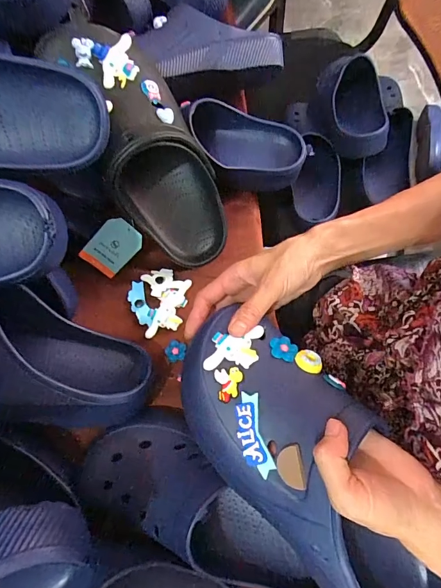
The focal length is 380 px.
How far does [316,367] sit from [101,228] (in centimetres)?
29.5

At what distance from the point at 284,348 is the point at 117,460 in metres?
0.198

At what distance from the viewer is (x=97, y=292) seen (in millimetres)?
493

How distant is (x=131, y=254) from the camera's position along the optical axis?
468 millimetres

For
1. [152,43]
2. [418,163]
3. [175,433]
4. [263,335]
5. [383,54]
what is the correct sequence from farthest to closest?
[383,54] > [418,163] > [152,43] > [175,433] > [263,335]

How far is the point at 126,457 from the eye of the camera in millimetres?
369

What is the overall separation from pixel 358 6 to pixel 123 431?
71.42 inches

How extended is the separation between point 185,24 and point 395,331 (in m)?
0.443

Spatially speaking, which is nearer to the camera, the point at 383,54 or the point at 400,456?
the point at 400,456

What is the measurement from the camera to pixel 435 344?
11.81 inches

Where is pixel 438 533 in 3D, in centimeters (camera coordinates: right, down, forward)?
(14.5, 15.9, 25.1)

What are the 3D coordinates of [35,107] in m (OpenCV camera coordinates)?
(-0.160, -0.161, 0.325)

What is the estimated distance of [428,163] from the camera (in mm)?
1263

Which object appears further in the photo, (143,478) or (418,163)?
(418,163)

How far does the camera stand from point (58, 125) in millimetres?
332

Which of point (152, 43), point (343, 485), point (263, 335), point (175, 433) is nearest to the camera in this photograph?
point (343, 485)

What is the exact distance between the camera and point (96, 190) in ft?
1.351

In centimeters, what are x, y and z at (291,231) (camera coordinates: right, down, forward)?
(13.1, -11.5, 69.5)

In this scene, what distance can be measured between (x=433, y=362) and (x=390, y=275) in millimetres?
230

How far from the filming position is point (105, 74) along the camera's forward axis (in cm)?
36.7

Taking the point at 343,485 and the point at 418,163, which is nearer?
the point at 343,485

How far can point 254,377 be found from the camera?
318 millimetres

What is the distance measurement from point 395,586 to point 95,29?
1.889 feet
